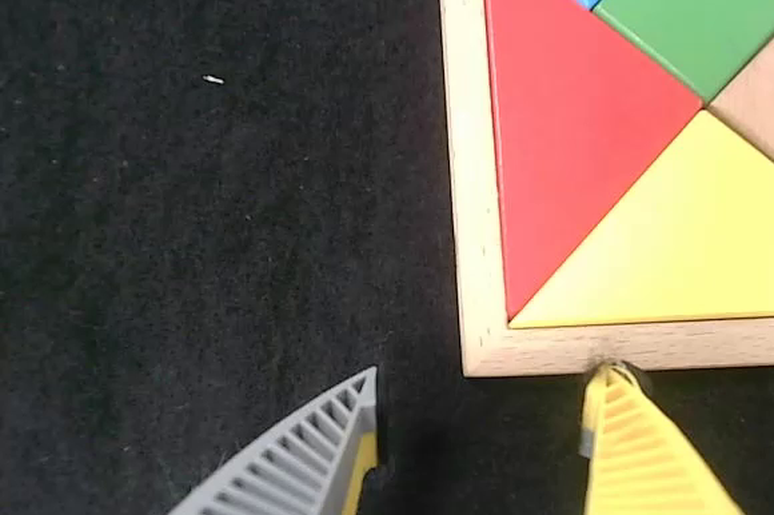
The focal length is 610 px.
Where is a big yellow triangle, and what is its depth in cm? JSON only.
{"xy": [707, 248], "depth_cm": 13.3}
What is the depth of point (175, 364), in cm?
13.9
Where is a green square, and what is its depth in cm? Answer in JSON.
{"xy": [694, 23], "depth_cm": 14.3}
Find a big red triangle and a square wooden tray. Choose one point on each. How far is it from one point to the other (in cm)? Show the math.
Big red triangle: pixel (574, 143), depth ≈ 13.7 cm
Square wooden tray: pixel (463, 168), depth ≈ 13.8 cm
Gap across the image ≈ 2.5 cm
Depth gap = 13.8 − 13.7 = 0.1 cm
Total distance = √(gap across the image² + depth gap²) = √(2.5² + 0.1²) = 2.5 cm
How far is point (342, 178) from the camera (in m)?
0.144
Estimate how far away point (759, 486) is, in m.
0.132
